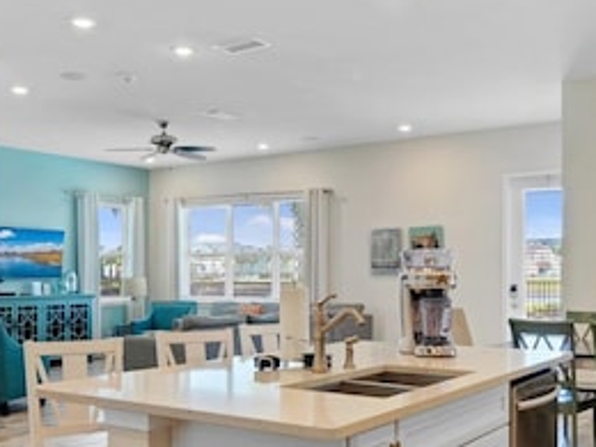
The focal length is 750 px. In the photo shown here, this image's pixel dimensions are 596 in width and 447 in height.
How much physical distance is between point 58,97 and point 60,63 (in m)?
1.16

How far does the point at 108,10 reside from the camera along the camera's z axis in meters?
4.55

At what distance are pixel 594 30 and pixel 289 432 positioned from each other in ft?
13.6

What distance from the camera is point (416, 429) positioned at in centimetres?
211

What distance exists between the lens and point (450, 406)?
2319 mm

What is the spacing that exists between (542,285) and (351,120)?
288 centimetres

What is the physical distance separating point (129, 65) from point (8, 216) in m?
4.45

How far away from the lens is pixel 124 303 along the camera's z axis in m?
10.8

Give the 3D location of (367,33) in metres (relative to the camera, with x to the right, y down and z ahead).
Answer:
(0.45, -1.22, 5.01)

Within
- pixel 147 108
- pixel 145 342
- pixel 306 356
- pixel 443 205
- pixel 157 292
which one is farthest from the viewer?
pixel 157 292

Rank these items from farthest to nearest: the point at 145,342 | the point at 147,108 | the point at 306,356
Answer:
the point at 147,108 > the point at 145,342 > the point at 306,356

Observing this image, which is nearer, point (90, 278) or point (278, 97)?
point (278, 97)

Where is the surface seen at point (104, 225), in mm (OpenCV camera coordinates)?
(-2782, 53, 10745)

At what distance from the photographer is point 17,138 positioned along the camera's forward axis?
28.8 feet

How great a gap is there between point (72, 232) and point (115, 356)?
7.57m

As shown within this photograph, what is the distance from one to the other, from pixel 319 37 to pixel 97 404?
3.53 metres

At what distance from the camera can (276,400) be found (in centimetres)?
211

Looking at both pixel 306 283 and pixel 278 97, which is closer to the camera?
pixel 278 97

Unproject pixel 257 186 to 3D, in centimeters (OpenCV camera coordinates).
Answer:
(-57, -49, 1051)

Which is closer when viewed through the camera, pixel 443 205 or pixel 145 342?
pixel 145 342

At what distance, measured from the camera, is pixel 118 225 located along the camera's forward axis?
11.0 metres

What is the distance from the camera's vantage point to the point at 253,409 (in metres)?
1.96

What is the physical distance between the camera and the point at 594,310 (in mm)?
6149
